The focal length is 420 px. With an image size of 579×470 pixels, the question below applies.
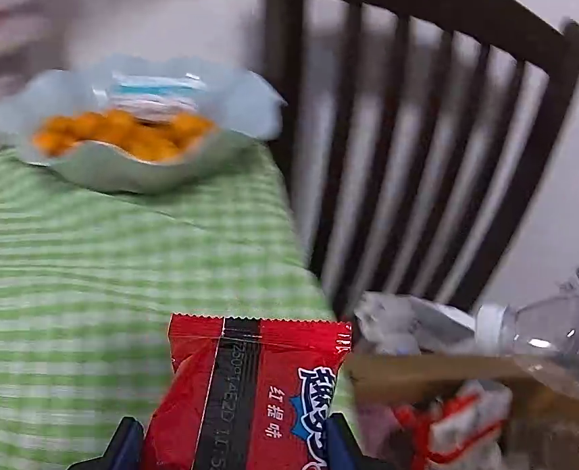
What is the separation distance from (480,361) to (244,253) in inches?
12.48

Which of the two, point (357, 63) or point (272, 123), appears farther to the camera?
point (357, 63)

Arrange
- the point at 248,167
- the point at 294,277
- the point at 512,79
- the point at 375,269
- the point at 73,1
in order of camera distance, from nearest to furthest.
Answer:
the point at 294,277 → the point at 248,167 → the point at 73,1 → the point at 512,79 → the point at 375,269

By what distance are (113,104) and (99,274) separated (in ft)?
0.54

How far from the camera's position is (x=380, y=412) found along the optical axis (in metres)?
0.32

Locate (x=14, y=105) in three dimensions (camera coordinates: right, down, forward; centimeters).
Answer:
(-21.4, -11.9, 27.5)

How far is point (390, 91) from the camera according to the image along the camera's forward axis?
1.349 ft

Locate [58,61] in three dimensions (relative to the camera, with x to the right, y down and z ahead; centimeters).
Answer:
(-26.4, -22.7, 42.1)

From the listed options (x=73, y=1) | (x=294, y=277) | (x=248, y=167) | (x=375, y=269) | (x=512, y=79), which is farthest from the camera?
(x=375, y=269)

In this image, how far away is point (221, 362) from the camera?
0.12 m

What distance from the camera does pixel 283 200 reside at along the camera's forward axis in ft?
1.04

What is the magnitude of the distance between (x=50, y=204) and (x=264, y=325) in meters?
0.19

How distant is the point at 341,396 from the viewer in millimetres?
193

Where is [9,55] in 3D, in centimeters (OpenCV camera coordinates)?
(-23.1, -17.4, 28.2)

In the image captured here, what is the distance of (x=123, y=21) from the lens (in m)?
0.42

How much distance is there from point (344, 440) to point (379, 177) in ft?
1.29

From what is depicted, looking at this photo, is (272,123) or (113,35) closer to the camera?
(272,123)

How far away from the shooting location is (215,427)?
0.10 metres

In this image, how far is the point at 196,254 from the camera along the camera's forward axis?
0.780 ft

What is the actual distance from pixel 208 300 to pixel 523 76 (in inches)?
17.86

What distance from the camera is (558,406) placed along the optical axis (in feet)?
1.28

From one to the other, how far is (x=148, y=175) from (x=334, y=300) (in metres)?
0.38

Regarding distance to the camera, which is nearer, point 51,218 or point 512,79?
point 51,218
